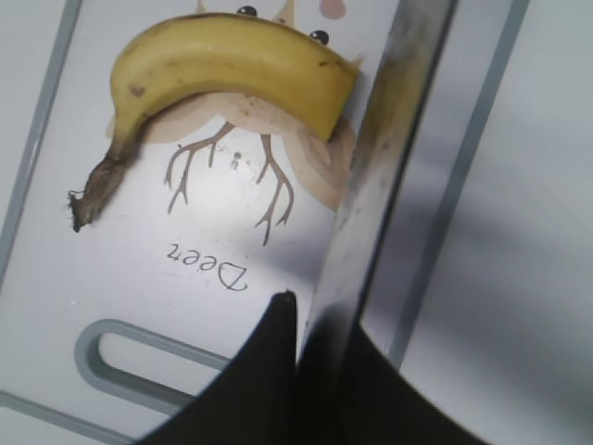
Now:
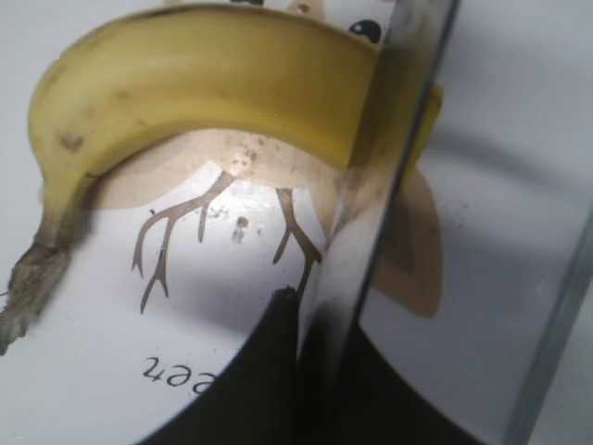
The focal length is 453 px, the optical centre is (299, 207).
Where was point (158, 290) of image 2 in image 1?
[181, 199]
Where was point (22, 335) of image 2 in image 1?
[90, 222]
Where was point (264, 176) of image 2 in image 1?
[253, 126]
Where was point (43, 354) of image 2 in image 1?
[100, 239]
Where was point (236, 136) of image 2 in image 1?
[236, 98]
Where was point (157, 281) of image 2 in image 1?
[180, 193]
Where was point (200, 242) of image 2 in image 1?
[210, 167]
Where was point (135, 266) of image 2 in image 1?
[166, 182]
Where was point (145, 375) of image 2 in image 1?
[169, 256]
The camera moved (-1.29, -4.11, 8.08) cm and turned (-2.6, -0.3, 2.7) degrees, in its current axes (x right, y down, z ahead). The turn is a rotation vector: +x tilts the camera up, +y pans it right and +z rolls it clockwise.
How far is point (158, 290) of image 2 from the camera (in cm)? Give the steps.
Same point in image 1: (181, 199)
Lens distortion: small
With the camera's turn undone = (181, 199) rotated by (2.6, 0.3, -2.7) degrees = (183, 184)
Parallax in y = 184 - 290 = -106 px
Pixels from centre = 184 - 207 = -23 px
Depth = (focal length * move down - pixels from centre * move ahead) / parallax = (453 * (-4.11) - (-23) * 8.08) / (-106) = (-1861.83 - (-185.84)) / (-106) = -1675.99 / (-106) = 15.8 cm
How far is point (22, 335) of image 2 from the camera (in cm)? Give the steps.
Same point in image 1: (90, 222)
Lens distortion: small
With the camera's turn undone = (90, 222) rotated by (2.6, 0.3, -2.7) degrees = (94, 211)
Parallax in y = 211 - 335 = -124 px
Pixels from centre = 211 - 207 = 4 px
Depth = (focal length * move down - pixels from centre * move ahead) / parallax = (453 * (-4.11) - 4 * 8.08) / (-124) = (-1861.83 - 32.32) / (-124) = -1894.15 / (-124) = 15.3 cm
